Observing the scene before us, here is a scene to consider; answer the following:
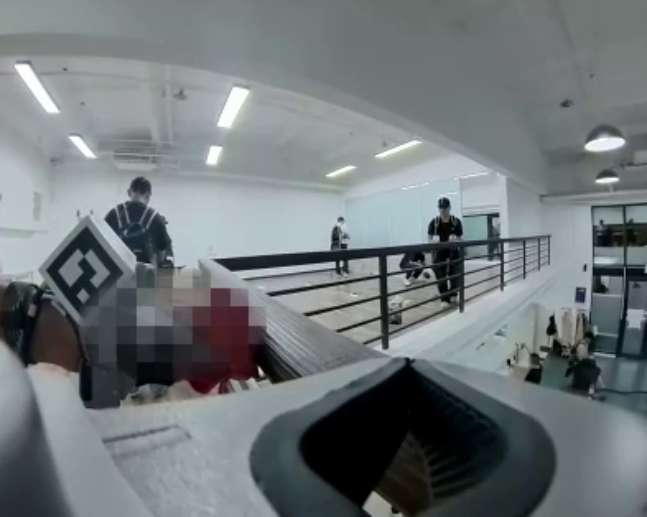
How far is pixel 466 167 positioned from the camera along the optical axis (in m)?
4.523

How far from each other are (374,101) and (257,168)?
217.32 inches

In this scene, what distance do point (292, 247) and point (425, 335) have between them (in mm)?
5796

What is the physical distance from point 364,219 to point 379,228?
2.127 feet

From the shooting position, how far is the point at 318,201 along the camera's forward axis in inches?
304.97

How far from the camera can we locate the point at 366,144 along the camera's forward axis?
591.6cm

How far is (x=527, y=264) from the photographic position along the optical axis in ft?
13.276

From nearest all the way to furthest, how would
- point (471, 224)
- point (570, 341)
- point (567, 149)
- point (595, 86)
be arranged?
point (595, 86)
point (567, 149)
point (570, 341)
point (471, 224)

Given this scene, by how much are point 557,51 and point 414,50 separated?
7.270 feet

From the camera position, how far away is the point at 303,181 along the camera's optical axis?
7.312 m

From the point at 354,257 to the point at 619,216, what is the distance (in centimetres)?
720.2

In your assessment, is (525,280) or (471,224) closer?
(525,280)

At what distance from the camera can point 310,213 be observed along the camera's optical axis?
7.667 metres

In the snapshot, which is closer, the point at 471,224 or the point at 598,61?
the point at 598,61

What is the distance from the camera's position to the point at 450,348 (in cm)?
206.5

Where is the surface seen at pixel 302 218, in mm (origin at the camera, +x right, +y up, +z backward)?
(-659, 1193, -7599)

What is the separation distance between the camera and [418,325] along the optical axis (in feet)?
7.955

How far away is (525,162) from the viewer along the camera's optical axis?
11.070ft

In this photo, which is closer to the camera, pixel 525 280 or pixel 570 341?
pixel 525 280

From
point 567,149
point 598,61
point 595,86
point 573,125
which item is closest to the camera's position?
point 598,61

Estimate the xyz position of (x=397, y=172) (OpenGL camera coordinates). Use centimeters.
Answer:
(186.9, 230.6, -611.8)

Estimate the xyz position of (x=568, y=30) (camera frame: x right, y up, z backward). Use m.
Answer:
(2.604, 2.771, -1.240)

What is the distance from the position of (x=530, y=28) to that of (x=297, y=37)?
281.7 centimetres
